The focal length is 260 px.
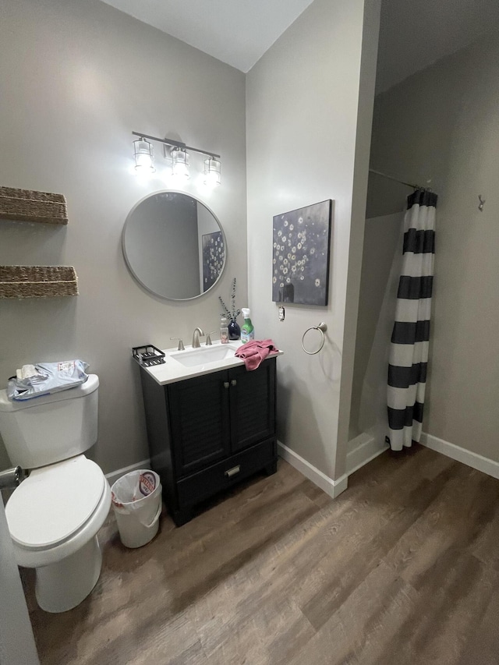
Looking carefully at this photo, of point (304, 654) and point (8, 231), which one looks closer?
point (304, 654)

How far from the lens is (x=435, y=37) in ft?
5.07

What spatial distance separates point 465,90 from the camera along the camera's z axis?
5.28 ft

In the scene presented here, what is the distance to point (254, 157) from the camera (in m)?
1.86

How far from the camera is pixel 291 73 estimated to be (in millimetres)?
1505

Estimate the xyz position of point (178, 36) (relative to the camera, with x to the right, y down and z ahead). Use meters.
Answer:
(-0.42, -1.74, 1.55)

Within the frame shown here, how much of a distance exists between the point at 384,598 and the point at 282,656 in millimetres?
484

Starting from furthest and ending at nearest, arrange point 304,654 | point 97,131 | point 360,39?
point 97,131 > point 360,39 > point 304,654

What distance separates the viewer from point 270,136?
171 centimetres

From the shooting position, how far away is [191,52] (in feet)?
5.32

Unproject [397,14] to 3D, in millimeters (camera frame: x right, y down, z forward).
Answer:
(785, -1689, 1400)

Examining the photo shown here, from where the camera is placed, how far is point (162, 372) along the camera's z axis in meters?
1.38

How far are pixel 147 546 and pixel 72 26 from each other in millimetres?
2632

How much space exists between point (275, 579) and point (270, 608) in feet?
0.36

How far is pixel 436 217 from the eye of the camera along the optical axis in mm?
1826

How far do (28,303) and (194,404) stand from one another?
0.98 m

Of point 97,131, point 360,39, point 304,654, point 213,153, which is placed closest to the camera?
point 304,654

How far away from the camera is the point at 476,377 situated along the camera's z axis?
1.76 metres

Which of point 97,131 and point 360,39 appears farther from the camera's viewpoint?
point 97,131

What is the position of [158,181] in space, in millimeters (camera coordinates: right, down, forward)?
(-555, -924, 1610)

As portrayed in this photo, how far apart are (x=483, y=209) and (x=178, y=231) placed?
190cm

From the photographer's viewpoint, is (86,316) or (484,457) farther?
(484,457)

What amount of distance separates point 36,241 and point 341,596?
2168 millimetres
